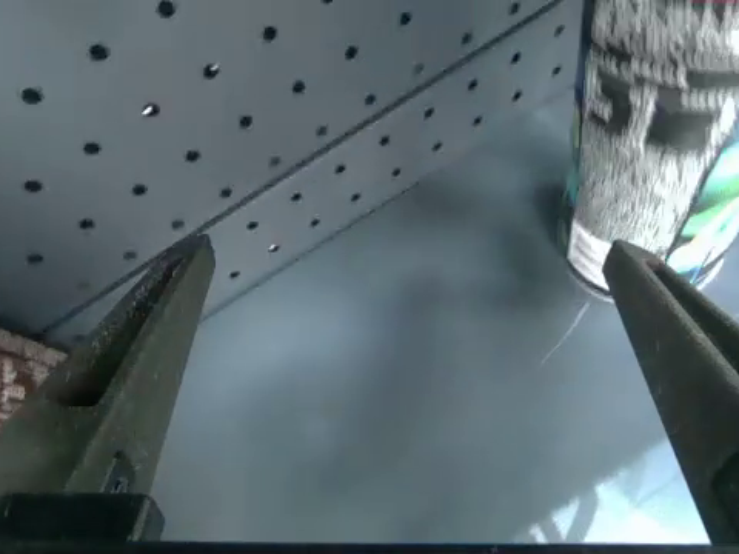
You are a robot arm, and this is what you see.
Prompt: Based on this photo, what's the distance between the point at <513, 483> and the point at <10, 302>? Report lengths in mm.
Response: roughly 215 mm

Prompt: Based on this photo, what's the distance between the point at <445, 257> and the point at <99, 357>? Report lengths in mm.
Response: roughly 184 mm

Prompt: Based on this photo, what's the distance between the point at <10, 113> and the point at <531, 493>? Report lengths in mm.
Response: roughly 222 mm

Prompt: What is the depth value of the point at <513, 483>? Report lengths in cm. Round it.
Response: 20 cm from the camera.

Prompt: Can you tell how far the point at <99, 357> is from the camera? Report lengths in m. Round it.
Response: Looks like 0.09 m.

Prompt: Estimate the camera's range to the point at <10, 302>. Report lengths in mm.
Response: The depth is 205 mm.

